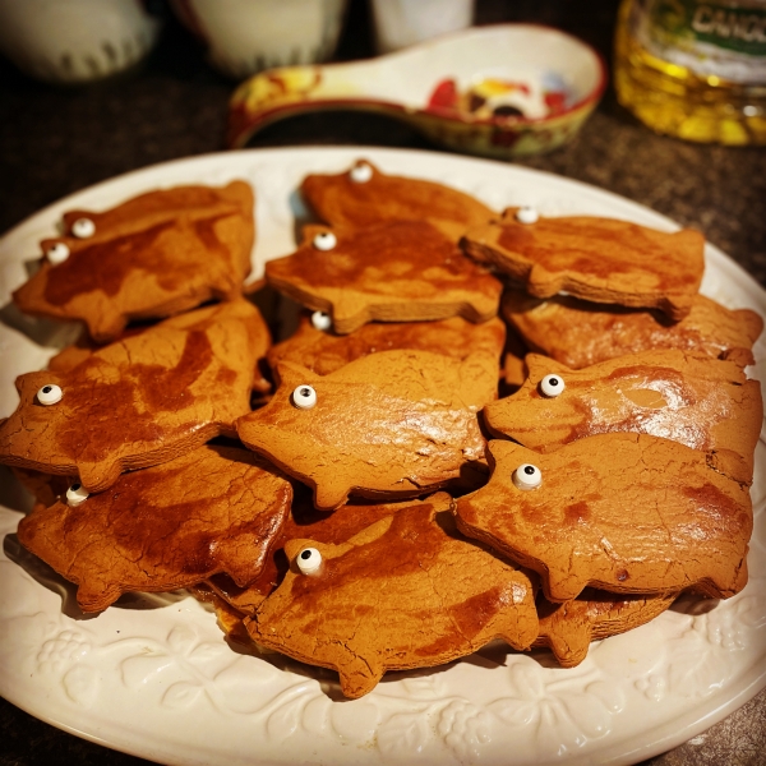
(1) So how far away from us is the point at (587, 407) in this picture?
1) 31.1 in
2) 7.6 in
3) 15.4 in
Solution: 3
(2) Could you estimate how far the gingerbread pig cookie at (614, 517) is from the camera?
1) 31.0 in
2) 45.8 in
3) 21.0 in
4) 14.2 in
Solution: 4
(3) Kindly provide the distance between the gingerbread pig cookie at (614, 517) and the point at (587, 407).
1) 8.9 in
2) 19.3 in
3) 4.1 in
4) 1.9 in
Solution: 4
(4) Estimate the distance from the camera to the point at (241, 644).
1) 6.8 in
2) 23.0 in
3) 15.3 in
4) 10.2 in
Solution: 3
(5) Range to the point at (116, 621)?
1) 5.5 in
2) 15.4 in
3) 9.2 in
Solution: 2
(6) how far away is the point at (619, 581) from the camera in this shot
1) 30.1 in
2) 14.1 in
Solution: 2
